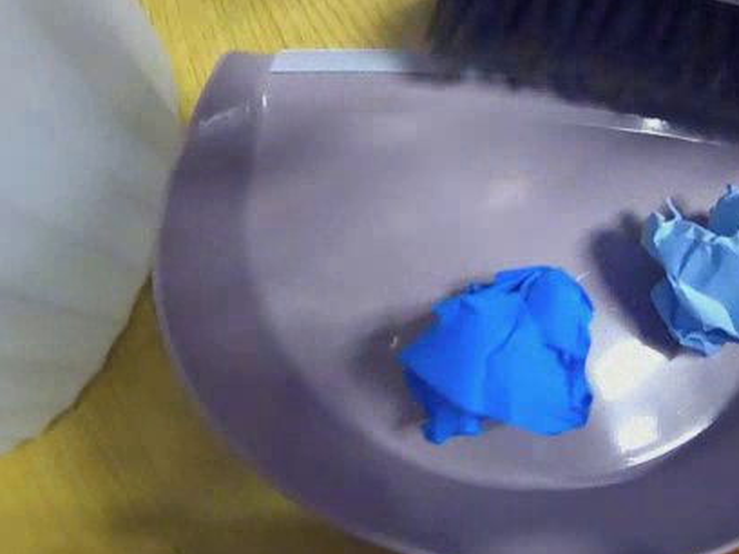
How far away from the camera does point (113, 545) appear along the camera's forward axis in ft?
0.545

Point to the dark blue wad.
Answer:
[500,352]

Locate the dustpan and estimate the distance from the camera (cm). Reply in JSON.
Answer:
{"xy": [504, 247], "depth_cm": 14.9}

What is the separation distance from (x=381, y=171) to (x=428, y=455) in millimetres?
86

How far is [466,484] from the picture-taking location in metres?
0.136

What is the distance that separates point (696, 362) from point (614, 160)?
0.223 feet

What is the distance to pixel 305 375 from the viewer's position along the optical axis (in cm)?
15.1

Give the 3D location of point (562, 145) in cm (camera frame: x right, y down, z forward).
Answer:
(5.1, -4.2, 14.9)

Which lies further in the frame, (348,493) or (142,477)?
(142,477)

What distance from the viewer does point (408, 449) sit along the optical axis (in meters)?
0.143

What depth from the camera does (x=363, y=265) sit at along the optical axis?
15.4 centimetres

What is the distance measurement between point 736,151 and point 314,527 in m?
0.175

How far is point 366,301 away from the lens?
0.152 metres

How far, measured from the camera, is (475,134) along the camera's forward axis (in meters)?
0.154

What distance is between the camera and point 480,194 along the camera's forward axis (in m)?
0.152

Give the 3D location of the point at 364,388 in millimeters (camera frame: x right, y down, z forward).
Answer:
(-2, 32, 148)

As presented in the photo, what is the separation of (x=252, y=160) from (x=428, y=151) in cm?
5.0
